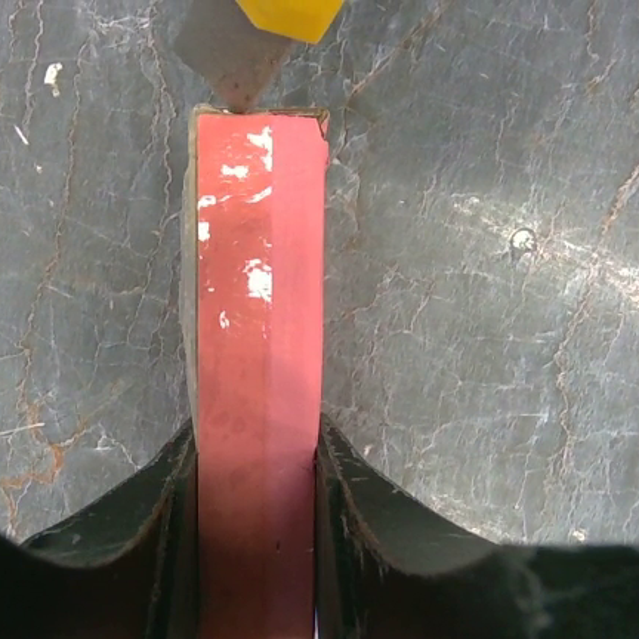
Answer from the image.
How far from the tips of my gripper is the pink-red express box at (256, 295)? Reply in plain English.
The Euclidean distance from the gripper fingertips to the pink-red express box at (256, 295) is 0.050m.
